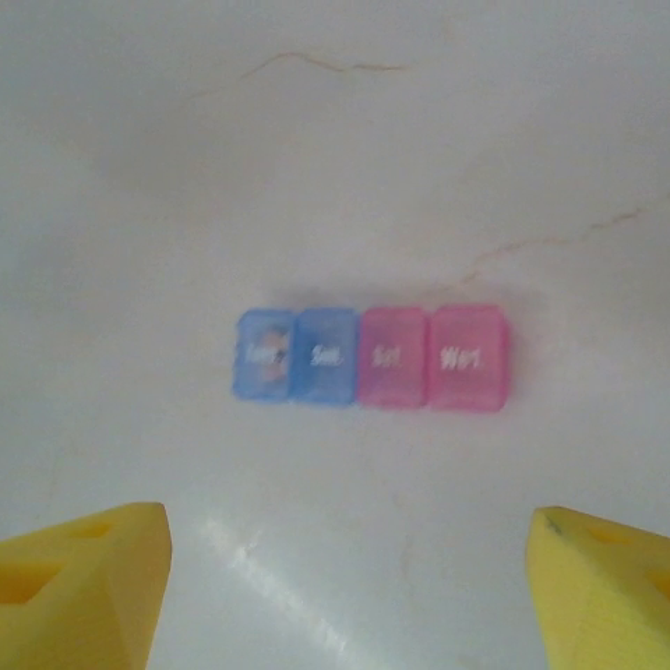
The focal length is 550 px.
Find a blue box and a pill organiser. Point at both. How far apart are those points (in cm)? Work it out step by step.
Blue box: pixel (325, 334), depth ≈ 22.5 cm
Pill organiser: pixel (385, 356), depth ≈ 21.3 cm
Offset across the image ≈ 2.5 cm
Depth offset = 22.5 - 21.3 = 1.2 cm
Distance = √(offset across the image² + depth offset²) = √(2.5² + 1.2²) = 2.8 cm
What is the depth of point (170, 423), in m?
0.28
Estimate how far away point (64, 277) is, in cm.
31.9
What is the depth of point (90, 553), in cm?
7.3
